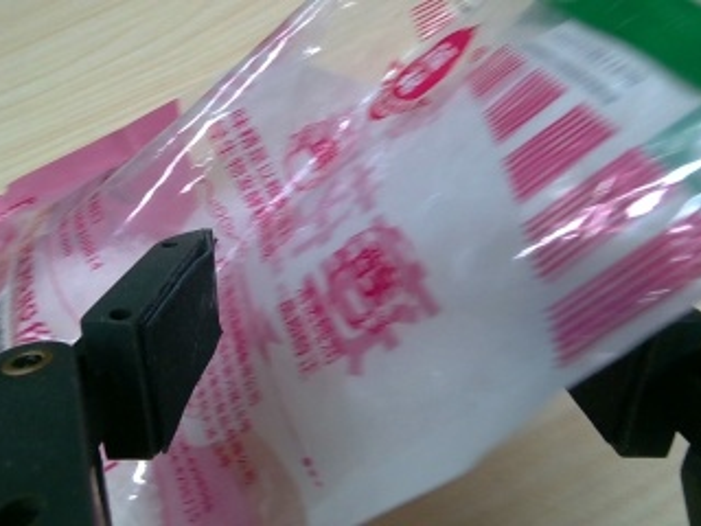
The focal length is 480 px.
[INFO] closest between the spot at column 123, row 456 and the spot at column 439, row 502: The spot at column 123, row 456.
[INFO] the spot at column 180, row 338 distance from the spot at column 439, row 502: 85 mm.
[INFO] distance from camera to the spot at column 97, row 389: 72 mm.
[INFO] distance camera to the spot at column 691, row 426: 74 mm.
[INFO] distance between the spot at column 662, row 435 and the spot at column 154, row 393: 83 mm.
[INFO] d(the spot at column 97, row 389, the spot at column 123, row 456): 13 mm.
